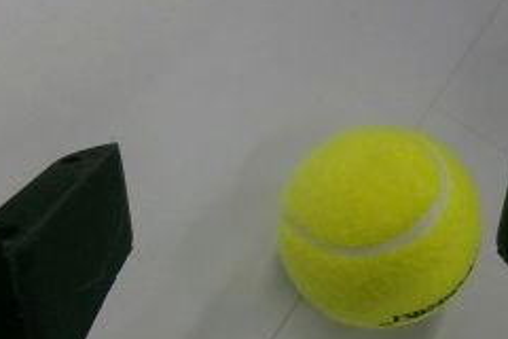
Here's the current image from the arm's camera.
(1) If I'm looking through this camera, how far away is the ball at (379, 227)? Reply in plain English.
Solution: It's roughly 12cm from the lens.
(2) check: width of the ball at (379, 227) < 3cm?
Solution: no
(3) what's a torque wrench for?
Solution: It tightens a bolt or nut to a set torque so it isn't too loose or too tight.
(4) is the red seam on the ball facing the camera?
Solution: The seam facing the camera is white, not red.
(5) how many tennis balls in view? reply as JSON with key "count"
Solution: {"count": 1}
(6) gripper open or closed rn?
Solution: Open, jaws apart
